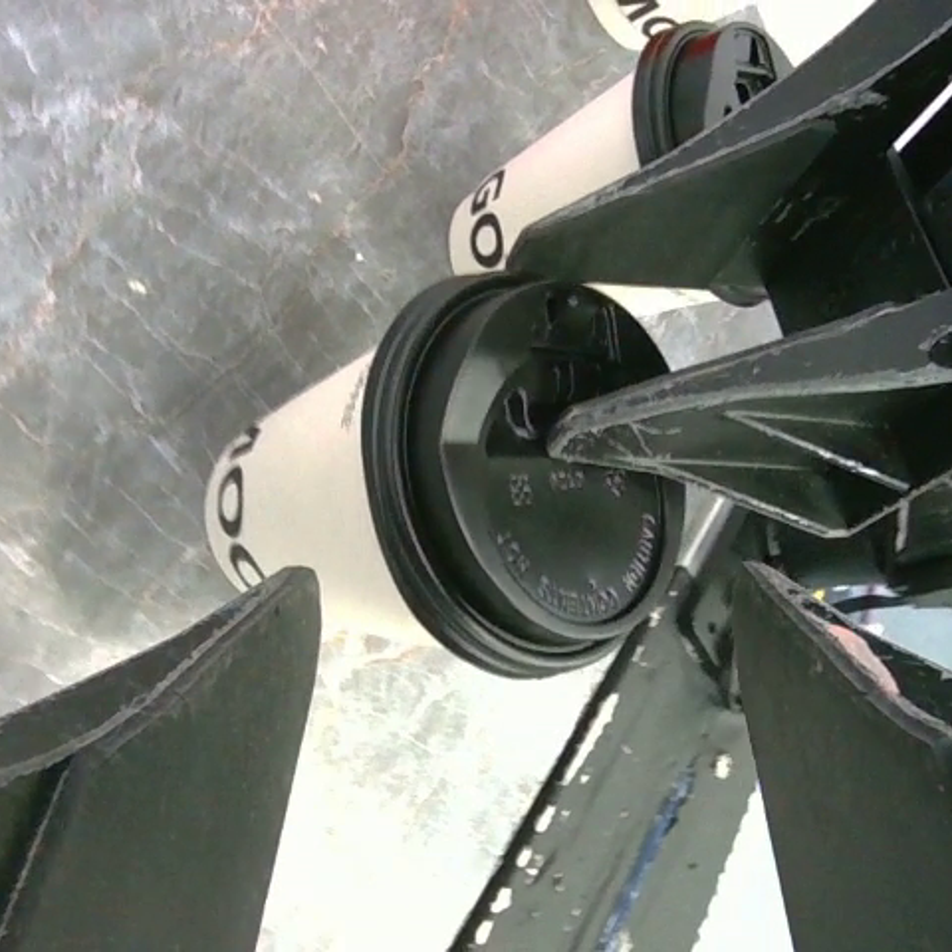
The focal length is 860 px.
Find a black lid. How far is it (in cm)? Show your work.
Pixel: (528, 540)
Edges: (497, 274), (549, 673)
Apparent size = √((549 − 497)² + (673 − 274)²) = 402 px
Physical size ≈ 8.5 cm
Depth = focal length × physical size ÷ apparent size = 860 × 8.5 ÷ 402 = 18.2 cm
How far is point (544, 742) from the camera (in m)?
0.334
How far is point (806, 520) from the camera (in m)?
0.202
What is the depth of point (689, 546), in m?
0.420
